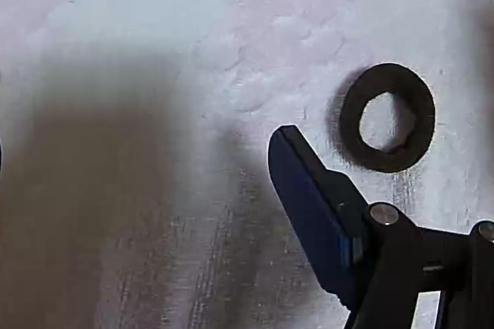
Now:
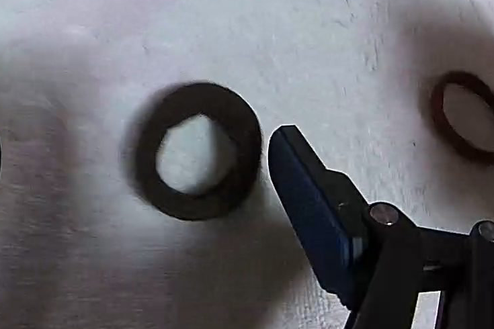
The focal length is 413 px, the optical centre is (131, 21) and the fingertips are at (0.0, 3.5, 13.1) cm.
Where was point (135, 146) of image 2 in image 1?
[339, 114]
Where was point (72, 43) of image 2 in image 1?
[277, 30]
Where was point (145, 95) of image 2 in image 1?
[344, 73]
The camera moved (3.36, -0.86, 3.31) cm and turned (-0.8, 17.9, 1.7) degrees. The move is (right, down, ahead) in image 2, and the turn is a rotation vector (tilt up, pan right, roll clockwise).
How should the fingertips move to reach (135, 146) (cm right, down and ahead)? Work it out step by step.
In image 1: (339, 114)
Lens distortion: too large to triangulate
Depth by eye ≈ 13.7 cm
Right of the camera ≈ 0.2 cm
Down from the camera ≈ 4.3 cm
From the fingertips = (right, down, depth) - fingertips = (0.2, 4.3, 13.7) - (0.0, 3.5, 13.1) = (0.2, 0.8, 0.6) cm
Would the fingertips close on that exact spot? yes
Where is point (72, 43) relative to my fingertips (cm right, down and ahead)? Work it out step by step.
In image 1: (277, 30)
Lens distortion: too large to triangulate
Depth by eye ≈ 16.8 cm
Right of the camera = (x - centre x) × depth / focal length = (72 - 131) × 16.8 / 413 = -2.4 cm
Down from the camera = (y - centre y) × depth / focal length = (43 - 21) × 16.8 / 413 = 0.9 cm
From the fingertips = (right, down, depth) - fingertips = (-2.4, 0.9, 16.8) - (0.0, 3.5, 13.1) = (-2.4, -2.6, 3.7) cm
Would the fingertips close on that exact spot? no
